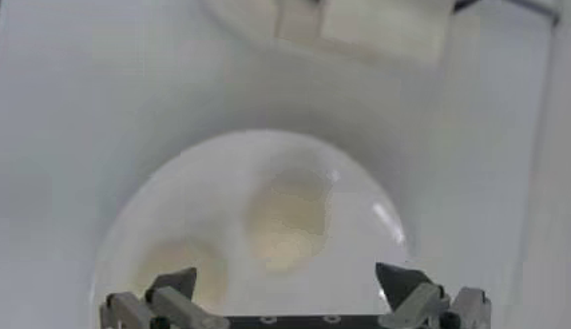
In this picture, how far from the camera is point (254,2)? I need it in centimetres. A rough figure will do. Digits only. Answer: 34
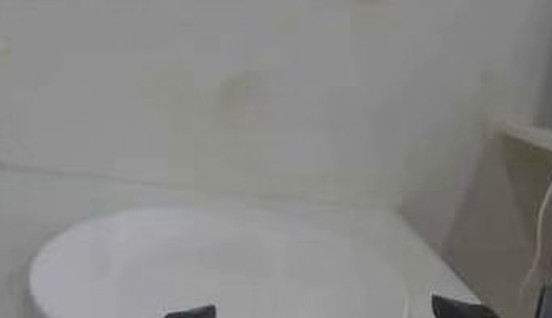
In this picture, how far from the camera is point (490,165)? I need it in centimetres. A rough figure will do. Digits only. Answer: 83
